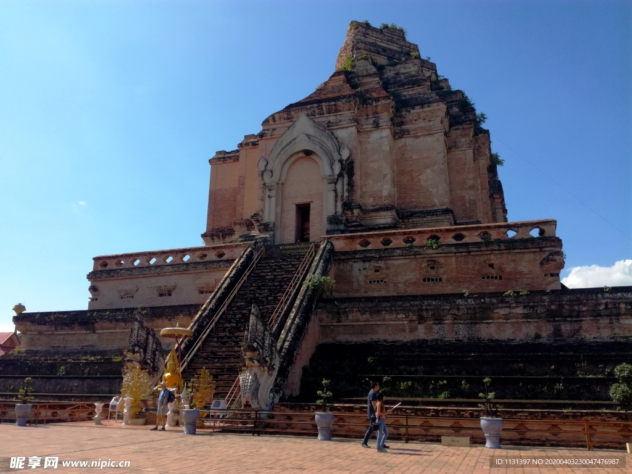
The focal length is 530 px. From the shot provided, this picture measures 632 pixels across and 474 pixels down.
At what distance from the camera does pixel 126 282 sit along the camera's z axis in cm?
2077

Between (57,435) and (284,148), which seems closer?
(57,435)

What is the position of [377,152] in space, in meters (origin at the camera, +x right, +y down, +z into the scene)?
(2.58, -3.54, 22.44)

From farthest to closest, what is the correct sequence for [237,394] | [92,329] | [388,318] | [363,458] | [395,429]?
[92,329], [388,318], [237,394], [395,429], [363,458]

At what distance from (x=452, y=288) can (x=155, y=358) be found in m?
8.81

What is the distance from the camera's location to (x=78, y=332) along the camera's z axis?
63.1ft

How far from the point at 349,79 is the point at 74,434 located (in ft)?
66.9

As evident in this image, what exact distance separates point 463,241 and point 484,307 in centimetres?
287

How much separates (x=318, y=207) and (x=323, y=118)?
425cm

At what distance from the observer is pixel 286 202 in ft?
75.0

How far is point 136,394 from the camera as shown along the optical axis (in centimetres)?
1278

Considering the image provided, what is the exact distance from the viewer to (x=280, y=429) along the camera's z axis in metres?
10.9

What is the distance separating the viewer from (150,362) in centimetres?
1354

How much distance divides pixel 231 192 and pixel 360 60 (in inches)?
377

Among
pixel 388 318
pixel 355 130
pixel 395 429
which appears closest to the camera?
pixel 395 429

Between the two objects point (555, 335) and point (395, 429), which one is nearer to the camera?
point (395, 429)

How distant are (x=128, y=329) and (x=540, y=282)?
13.4m

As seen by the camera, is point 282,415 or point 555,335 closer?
point 282,415

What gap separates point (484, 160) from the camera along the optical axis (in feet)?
84.5

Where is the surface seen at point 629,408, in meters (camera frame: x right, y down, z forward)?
(5.76, 3.16, 9.81)

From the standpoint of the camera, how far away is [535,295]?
46.0 feet

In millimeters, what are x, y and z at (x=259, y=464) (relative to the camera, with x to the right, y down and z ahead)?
(-781, 3146, 7391)

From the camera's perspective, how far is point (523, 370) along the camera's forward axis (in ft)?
40.2
